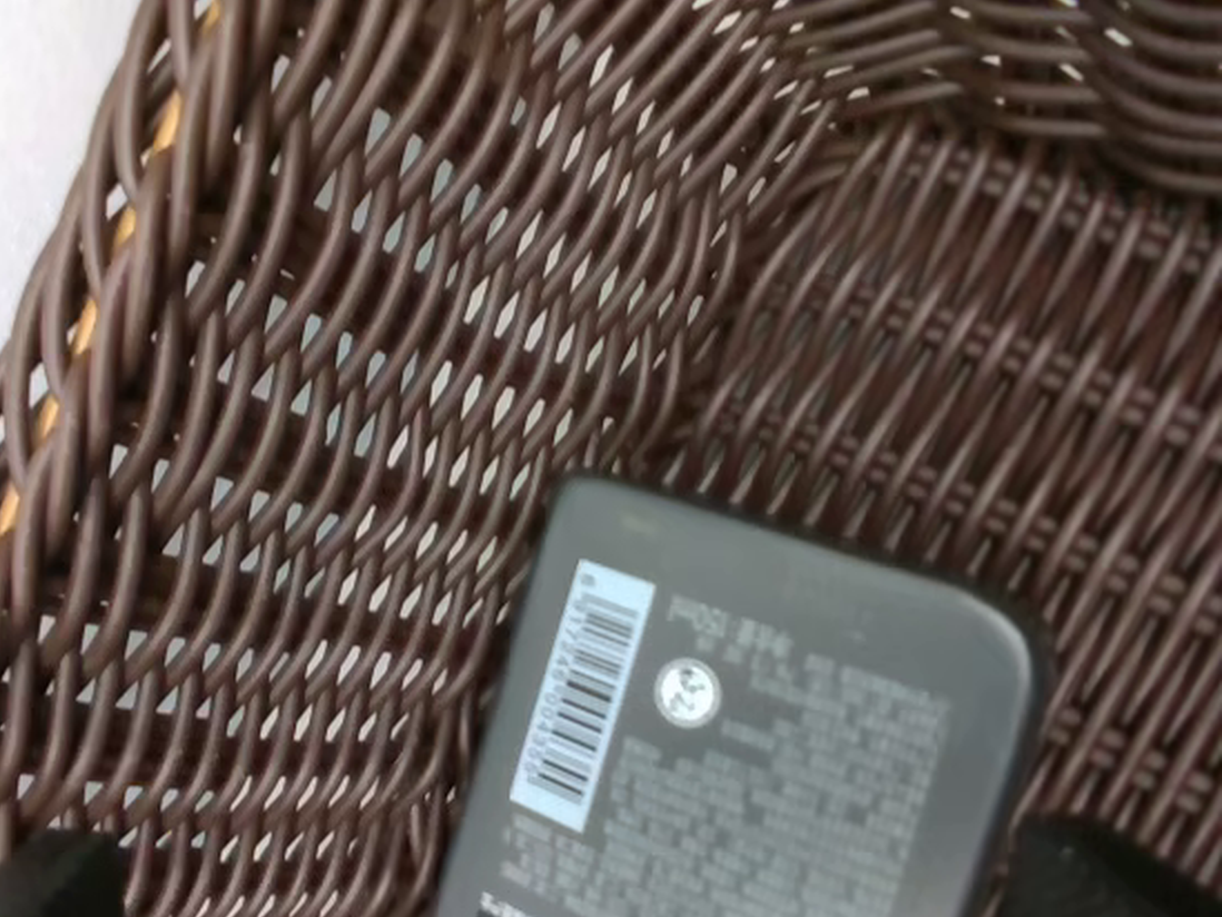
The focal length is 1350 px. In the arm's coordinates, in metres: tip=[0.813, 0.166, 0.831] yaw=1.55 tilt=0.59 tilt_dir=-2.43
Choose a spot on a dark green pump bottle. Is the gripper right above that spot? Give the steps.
Dark green pump bottle: pixel (755, 777)
Going straight down, the gripper lands at: (698, 795)
Error right in the image ~ 0.007 m
Error up in the image ~ 0.002 m
Image right, in the arm's axes = (cos(yaw), sin(yaw)) = (cos(1.55), sin(1.55)) = (0.021, 1.000)
Image up, in the arm's axes = (-sin(yaw), cos(yaw)) = (-1.000, 0.021)
Move = error right * image right + error up * image up = 0.007 * (0.021, 1.000) + 0.002 * (-1.000, 0.021) = (-0.002, 0.007) m
Goal = tip + move = (0.813, 0.166) + (-0.002, 0.007) = (0.811, 0.173) m
Distance to move = sqrt((-0.002)**2 + 0.007**2) = 0.007 m
Lined up (within 0.02 m)? 0.007 < 0.02, so yes
